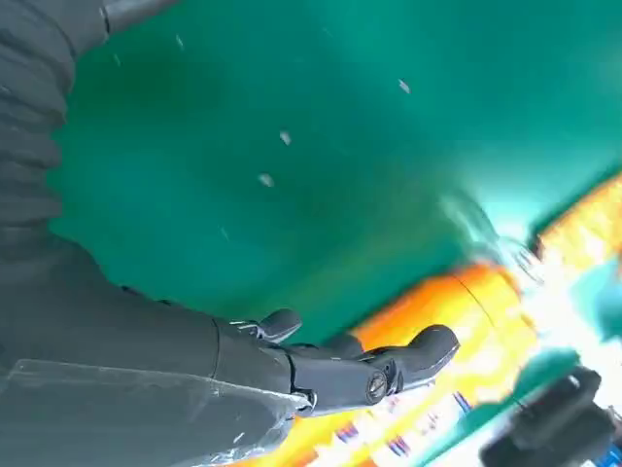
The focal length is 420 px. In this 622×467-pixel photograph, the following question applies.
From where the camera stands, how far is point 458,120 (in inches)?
9.52

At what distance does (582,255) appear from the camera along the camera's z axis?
40.1 cm

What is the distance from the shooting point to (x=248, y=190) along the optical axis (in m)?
0.22

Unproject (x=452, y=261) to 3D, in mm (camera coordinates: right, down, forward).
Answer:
(115, 22, 332)

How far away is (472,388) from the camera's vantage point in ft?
1.18

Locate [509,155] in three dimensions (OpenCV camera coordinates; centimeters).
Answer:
(13.8, -5.4, 27.9)

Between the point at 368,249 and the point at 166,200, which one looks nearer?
the point at 166,200

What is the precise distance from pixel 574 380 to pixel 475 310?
0.54 meters

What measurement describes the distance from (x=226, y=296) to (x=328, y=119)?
122 mm

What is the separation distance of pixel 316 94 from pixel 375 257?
130 mm

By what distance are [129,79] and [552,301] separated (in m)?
0.48

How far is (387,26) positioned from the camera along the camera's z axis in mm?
191

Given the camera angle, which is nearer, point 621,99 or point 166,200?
point 166,200

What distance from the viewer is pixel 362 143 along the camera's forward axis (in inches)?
8.95

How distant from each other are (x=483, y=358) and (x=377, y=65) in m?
0.25

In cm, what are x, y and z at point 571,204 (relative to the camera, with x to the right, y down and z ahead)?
(23.1, -2.6, 35.1)

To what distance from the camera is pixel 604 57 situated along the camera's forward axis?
254mm

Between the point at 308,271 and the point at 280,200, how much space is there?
0.06 metres

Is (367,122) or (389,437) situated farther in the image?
(389,437)

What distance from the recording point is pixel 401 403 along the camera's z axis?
321 mm

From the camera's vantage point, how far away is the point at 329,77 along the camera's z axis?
7.74 inches
